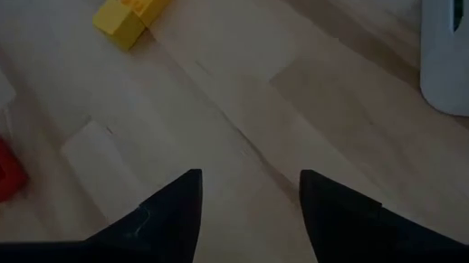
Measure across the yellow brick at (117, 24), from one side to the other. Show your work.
Actual span ~ 3.0 cm
Edges: (108, 36), (130, 9)
Span in the image = sqrt((130 - 108)**2 + (36 - 9)**2) = 35 px
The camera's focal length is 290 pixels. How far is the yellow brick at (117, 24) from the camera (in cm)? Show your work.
Depth = focal length * actual span / span in the image = 290 * 3.0 / 35 = 24.9 cm
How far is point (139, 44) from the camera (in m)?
0.28
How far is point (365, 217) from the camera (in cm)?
6.8
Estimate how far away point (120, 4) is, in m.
0.26
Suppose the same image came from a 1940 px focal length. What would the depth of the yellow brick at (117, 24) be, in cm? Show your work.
Depth = focal length * actual span / span in the image = 1940 * 3.0 / 35 = 166.3 cm
